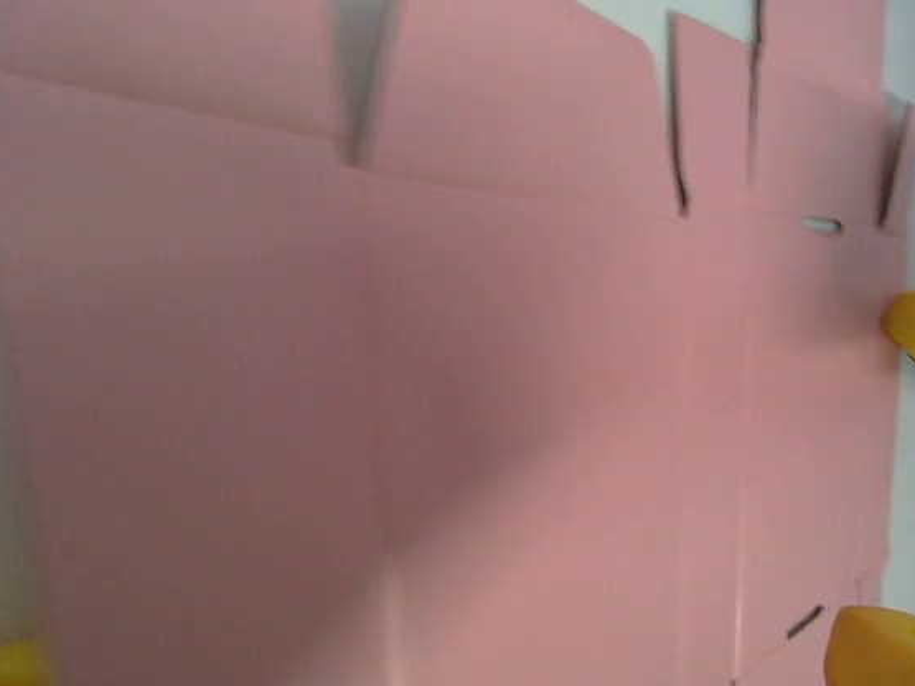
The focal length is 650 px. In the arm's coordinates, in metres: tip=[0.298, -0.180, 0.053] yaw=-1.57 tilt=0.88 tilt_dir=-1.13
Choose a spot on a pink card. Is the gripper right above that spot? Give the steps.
Pink card: pixel (182, 296)
Going straight down, the gripper lands at: (391, 573)
Error right in the picture ≈ -0.033 m
Error up in the picture ≈ 0.049 m
Picture right, in the arm's axes = (cos(yaw), sin(yaw)) = (cos(-1.57), sin(-1.57)) = (0.001, -1.000)
Picture up, in the arm's axes = (-sin(yaw), cos(yaw)) = (1.000, 0.001)
Move = error right × picture right + error up × picture up = -0.033 × (0.001, -1.000) + 0.049 × (1.000, 0.001) = (0.049, 0.033) m
Target = tip + move = (0.298, -0.180) + (0.049, 0.033) = (0.347, -0.147) m
Length of the move = √(0.049² + 0.033²) = 0.059 m
Lined up (within 0.02 m)? 0.059 ≥ 0.02, so no
